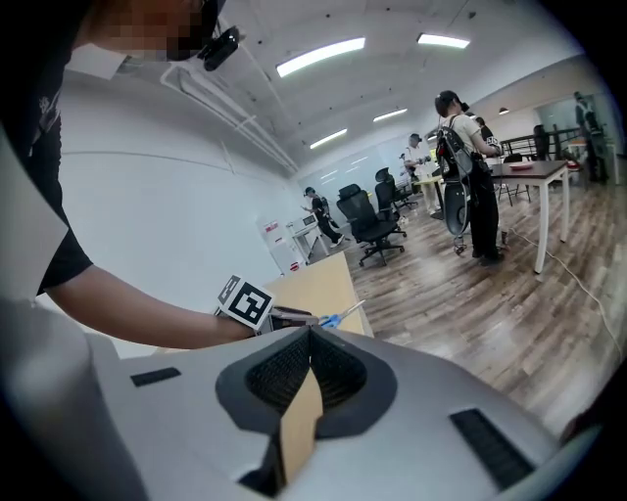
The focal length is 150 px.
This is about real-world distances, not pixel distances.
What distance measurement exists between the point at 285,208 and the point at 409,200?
3.596 meters

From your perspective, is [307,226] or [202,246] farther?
[307,226]

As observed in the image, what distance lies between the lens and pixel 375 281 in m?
1.634

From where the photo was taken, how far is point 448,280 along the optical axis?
41.50 inches

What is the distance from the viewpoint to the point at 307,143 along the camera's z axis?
3.801 m

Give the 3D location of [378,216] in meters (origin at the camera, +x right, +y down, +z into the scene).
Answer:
(1.010, -0.554, 2.156)

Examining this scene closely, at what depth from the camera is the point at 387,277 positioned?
1589 millimetres

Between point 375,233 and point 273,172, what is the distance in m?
3.398

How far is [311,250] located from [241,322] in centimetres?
384.4

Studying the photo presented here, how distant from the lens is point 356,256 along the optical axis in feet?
8.167

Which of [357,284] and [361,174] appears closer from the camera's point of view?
[357,284]

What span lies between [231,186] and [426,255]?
102.90 inches

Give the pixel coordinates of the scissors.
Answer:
[333, 320]

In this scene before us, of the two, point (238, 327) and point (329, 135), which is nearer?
point (238, 327)

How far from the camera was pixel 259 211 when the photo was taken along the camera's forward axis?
2.208 m

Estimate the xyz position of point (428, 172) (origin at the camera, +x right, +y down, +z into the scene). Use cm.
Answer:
(219.7, -152.4, 220.8)

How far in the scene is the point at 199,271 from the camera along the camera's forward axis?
0.950m

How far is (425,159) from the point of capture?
2088 millimetres
